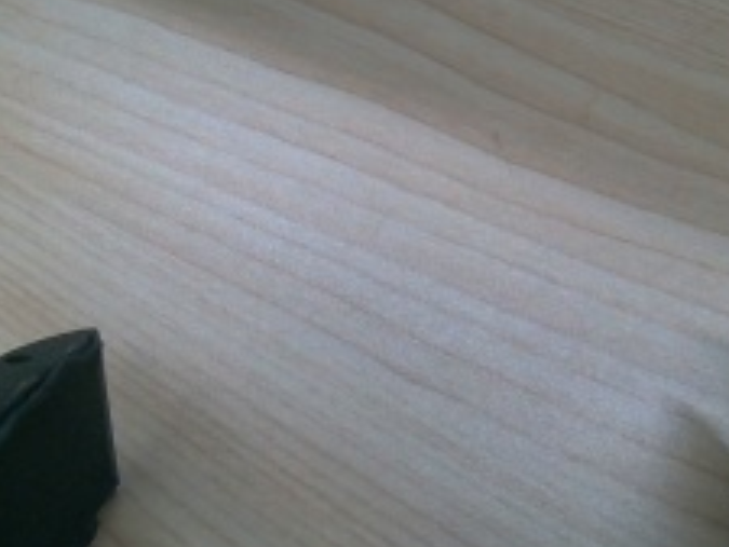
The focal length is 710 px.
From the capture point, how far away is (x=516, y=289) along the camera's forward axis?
110mm

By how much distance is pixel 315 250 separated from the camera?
114mm

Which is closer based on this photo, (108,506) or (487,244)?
(108,506)

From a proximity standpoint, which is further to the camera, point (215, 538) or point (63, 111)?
point (63, 111)

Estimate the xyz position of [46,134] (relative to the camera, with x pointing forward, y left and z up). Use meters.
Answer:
(0.126, 0.056, 0.025)

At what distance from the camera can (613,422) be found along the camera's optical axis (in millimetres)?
100

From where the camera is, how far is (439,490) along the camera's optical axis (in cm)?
9.5

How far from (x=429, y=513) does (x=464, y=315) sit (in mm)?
30

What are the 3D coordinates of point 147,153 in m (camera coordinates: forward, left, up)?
(0.123, 0.038, 0.021)

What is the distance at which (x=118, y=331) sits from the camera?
0.107 meters

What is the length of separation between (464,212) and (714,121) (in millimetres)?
51

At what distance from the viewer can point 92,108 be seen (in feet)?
0.422

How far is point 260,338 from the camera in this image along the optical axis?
0.106m

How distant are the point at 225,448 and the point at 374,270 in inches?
1.40

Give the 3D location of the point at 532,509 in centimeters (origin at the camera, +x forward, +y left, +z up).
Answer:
(9.3, -2.3, -3.2)

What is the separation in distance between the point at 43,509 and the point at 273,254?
57mm

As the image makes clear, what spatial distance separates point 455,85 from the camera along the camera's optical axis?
13.2cm

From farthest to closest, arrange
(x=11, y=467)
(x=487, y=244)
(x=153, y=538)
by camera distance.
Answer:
(x=487, y=244), (x=153, y=538), (x=11, y=467)

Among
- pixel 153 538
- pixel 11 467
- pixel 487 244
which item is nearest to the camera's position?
pixel 11 467

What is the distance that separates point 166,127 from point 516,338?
0.234ft

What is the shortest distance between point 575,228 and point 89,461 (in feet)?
0.266

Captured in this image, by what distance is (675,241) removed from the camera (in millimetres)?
115

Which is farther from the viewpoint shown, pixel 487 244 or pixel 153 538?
pixel 487 244
